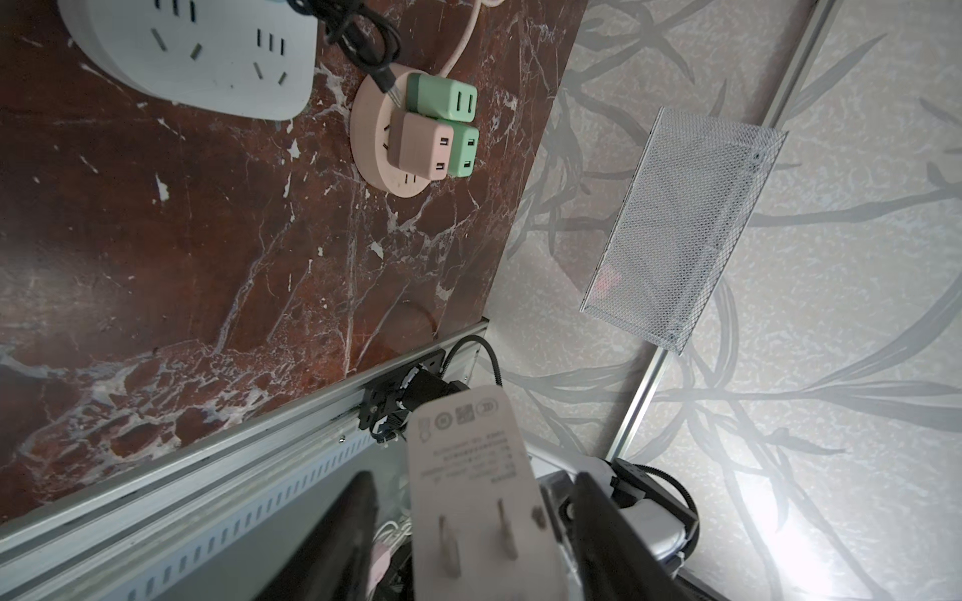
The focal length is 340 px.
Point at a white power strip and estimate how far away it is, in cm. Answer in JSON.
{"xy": [215, 55], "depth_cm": 16.2}
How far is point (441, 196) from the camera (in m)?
0.435
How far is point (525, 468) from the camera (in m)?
0.087
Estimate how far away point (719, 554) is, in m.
0.674
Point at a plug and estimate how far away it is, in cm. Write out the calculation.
Position in the image: (446, 98)
Edge pixels: (407, 91), (475, 105)
Size in the image = √((475 − 407)² + (105 − 91)²) = 69 px
Real size ≈ 5.6 cm
Depth = focal length × real size ÷ size in the image = 340 × 5.6 ÷ 69 = 27.6 cm
